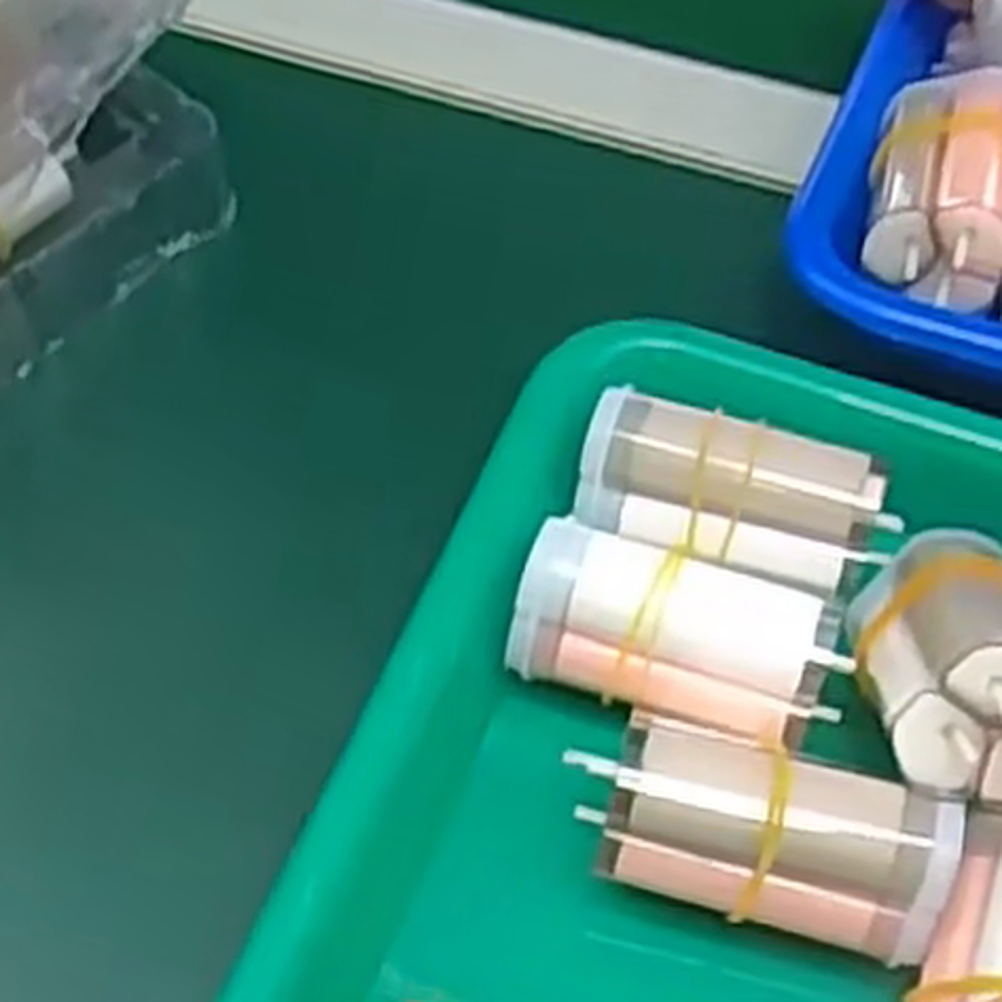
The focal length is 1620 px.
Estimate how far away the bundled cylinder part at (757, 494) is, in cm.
35.7
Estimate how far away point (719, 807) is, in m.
0.302
